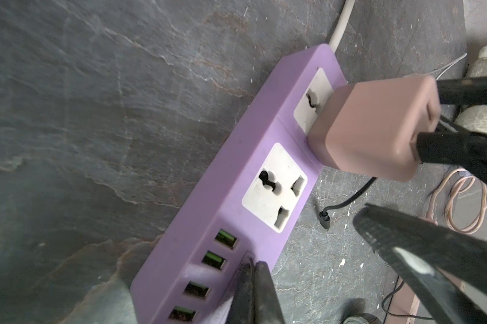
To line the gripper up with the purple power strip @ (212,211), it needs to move 18 mm to the left.
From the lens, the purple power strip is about 85 mm away.
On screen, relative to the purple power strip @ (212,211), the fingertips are lower.
